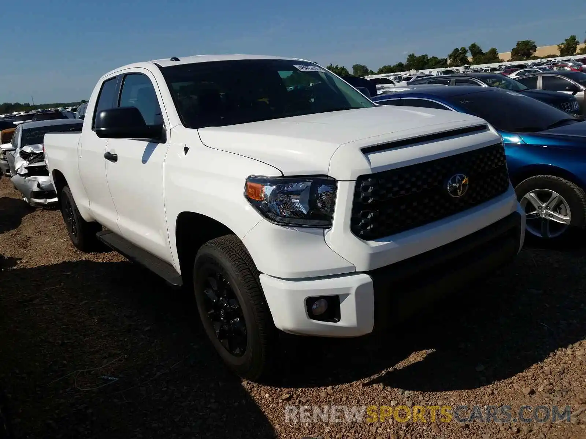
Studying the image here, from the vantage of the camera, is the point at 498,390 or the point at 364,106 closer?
the point at 498,390

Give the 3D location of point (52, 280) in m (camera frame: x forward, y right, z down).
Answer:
(5.19, -2.48, 0.63)

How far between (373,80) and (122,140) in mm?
23676

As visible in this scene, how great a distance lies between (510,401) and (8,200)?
35.6ft

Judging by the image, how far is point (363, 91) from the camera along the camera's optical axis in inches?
215

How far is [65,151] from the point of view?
527 centimetres

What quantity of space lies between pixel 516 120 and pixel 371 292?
364cm

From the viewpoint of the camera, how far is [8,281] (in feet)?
17.6

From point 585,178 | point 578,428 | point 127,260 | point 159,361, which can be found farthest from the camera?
point 127,260

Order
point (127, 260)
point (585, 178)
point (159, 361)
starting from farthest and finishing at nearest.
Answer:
point (127, 260)
point (585, 178)
point (159, 361)

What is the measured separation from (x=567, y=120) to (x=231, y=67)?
367 centimetres

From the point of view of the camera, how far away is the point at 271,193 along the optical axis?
2.50 metres

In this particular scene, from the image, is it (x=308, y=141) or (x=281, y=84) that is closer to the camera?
(x=308, y=141)

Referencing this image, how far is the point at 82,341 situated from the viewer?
12.6 ft

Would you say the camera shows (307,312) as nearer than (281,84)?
Yes

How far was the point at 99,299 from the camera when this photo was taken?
4.60 metres

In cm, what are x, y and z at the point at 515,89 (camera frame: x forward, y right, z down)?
(1370, 605, -355)

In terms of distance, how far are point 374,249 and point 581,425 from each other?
133 centimetres

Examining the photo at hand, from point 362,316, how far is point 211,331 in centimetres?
119

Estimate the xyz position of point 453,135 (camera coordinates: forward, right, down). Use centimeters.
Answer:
(292, 93, -49)

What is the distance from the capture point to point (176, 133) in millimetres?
3299

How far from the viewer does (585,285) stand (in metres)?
3.83

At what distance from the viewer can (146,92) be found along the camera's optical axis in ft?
12.7
